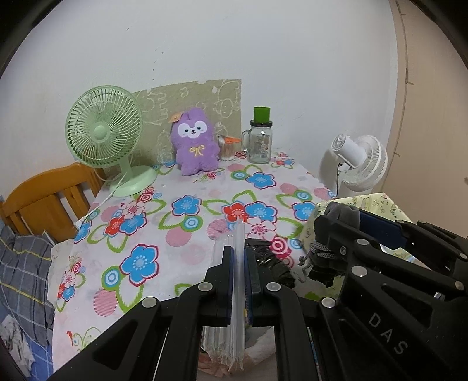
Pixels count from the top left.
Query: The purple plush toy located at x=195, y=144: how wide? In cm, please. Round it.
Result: Roughly 14 cm
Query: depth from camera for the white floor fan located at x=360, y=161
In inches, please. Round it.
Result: Roughly 26 in
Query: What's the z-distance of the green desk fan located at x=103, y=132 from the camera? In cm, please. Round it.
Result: Roughly 31 cm
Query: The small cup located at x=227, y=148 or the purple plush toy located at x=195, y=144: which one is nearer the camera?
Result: The purple plush toy
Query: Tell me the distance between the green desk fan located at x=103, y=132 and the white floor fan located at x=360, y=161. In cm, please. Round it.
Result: Roughly 93 cm
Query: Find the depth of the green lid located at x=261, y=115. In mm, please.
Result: Roughly 502 mm
